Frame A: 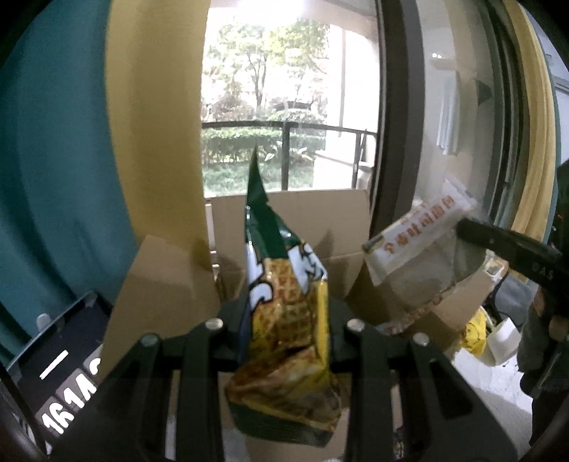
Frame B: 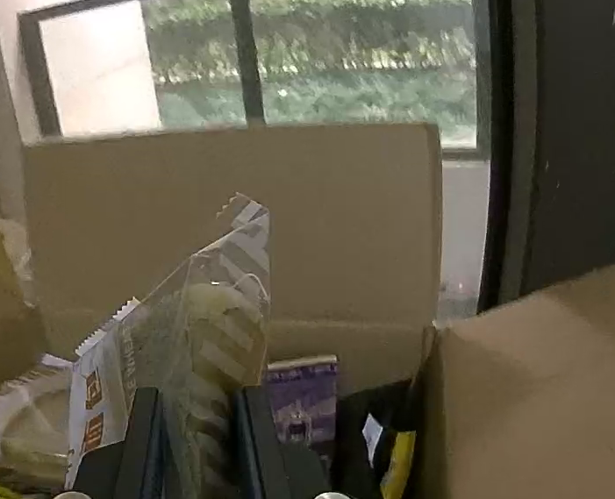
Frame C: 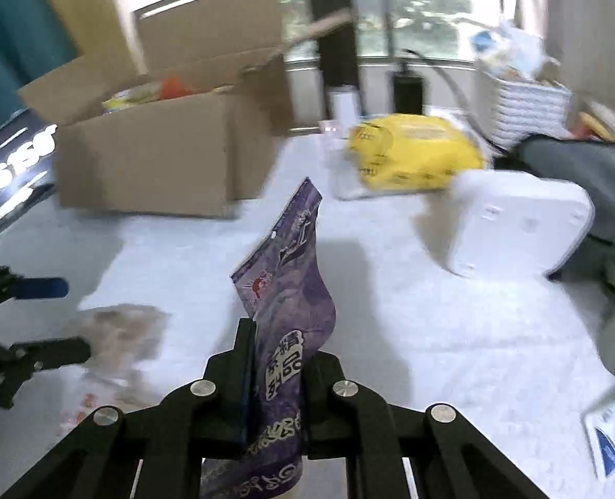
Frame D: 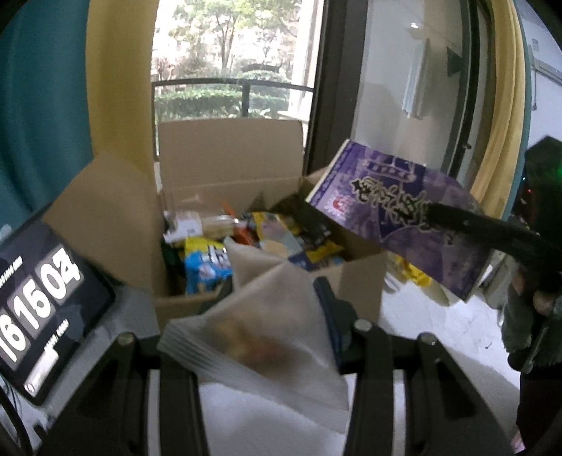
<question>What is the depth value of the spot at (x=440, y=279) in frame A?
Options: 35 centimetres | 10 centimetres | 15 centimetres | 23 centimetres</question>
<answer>15 centimetres</answer>
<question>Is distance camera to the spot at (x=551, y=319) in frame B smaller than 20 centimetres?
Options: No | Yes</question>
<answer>No</answer>
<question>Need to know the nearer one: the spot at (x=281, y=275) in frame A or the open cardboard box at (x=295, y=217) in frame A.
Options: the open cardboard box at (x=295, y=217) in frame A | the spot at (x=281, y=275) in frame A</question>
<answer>the spot at (x=281, y=275) in frame A</answer>
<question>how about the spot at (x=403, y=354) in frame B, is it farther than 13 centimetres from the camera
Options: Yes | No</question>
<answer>Yes</answer>
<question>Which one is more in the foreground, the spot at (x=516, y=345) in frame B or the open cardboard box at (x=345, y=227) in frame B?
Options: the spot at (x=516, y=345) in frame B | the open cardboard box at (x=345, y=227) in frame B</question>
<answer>the spot at (x=516, y=345) in frame B</answer>
